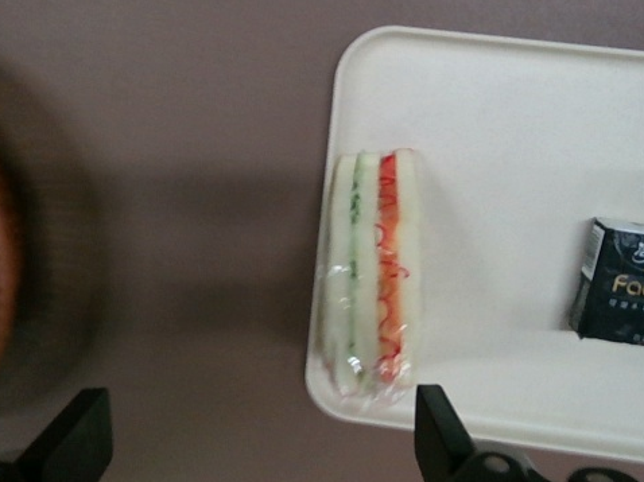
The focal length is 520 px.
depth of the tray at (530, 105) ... 12.3 in
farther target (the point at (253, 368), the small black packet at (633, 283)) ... The point at (253, 368)
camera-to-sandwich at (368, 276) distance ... 12.0 in
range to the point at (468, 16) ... 11.9 in
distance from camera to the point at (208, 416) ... 15.8 in
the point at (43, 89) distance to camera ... 13.6 in
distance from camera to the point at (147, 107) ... 13.4 in
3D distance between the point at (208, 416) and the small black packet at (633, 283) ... 12.1 in
